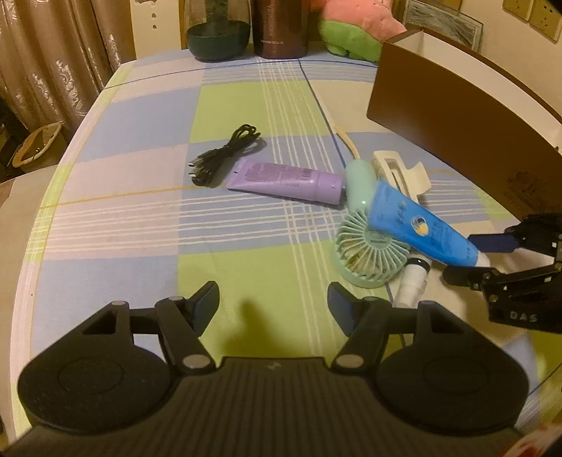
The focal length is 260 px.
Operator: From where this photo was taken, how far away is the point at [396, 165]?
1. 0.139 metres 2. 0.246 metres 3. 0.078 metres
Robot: 2.
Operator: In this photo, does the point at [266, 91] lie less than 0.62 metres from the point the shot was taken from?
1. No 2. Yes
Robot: 2.
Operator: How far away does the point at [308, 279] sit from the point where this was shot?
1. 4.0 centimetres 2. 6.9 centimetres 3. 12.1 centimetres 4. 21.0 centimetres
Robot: 4.
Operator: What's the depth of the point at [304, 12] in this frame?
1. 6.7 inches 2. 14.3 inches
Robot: 2.
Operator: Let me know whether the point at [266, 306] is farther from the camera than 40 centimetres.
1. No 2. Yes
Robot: 1.
